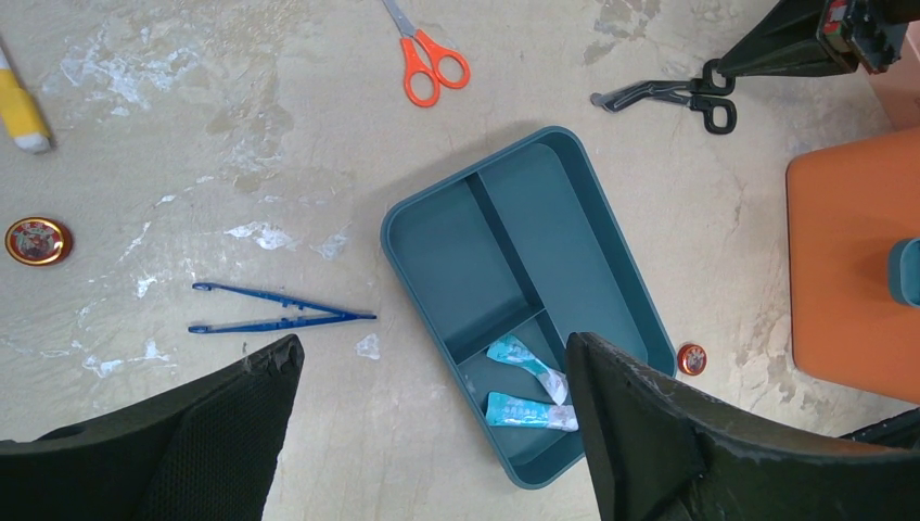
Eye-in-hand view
Does the yellow marker lie left or right of the jaws? Reply in plain English.
Left, I think.
What forward distance along the approach axis separates the fingertips from the dark teal tray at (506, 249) in mm? Reply in plain English.
Looks like 145 mm.
Question for the scene: gripper goes 98 mm ahead in its facing direction — is the yellow marker still beyond it? Return a boolean.
True
Horizontal alignment with the dark teal tray requires moving which way, left or right? Reply in plain English.
Going by the photo, right.
